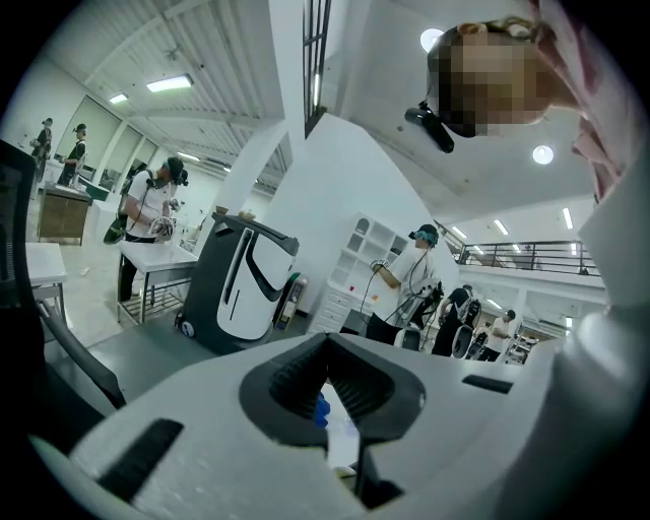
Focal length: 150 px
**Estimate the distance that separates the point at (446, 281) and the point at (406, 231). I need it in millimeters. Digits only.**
1477

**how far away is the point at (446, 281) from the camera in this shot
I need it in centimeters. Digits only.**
265.2

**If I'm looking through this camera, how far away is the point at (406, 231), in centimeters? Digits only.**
239.9

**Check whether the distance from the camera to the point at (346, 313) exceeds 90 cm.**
yep

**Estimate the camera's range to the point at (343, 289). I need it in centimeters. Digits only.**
193.6

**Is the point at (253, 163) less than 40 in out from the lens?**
nope

